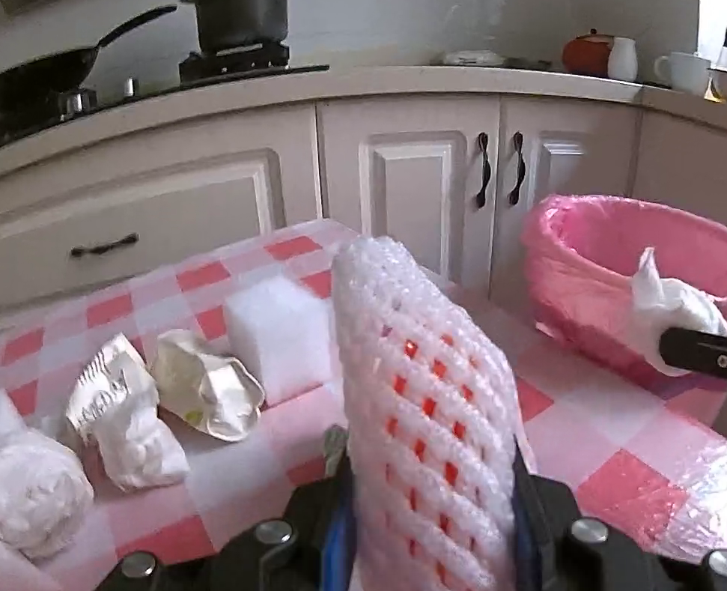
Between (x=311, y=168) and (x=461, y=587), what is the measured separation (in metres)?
0.663

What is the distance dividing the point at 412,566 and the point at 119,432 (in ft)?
0.644

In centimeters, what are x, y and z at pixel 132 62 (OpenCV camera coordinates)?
(-62.1, -60.9, 98.9)

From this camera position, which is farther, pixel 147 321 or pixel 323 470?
pixel 147 321

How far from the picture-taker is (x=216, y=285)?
0.473 m

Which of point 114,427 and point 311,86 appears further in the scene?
point 311,86

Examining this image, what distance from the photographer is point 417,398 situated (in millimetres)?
95

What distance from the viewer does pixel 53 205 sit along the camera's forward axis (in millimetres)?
616

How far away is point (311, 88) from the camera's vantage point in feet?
1.984

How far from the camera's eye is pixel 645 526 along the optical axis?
0.186 metres

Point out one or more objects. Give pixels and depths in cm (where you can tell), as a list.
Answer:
- checkered table (630, 484): 21.3 cm
- white foam net (427, 409)
- crumpled wrappers (165, 401)

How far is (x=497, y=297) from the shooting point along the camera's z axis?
0.856 m

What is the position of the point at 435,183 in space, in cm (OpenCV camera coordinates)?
(11.3, -18.3, 72.8)

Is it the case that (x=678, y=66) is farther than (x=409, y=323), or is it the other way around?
(x=678, y=66)

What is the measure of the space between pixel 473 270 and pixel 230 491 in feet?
2.172

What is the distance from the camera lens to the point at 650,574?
5.4cm

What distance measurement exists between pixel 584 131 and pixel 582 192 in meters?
0.118

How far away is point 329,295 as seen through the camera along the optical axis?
43.1cm
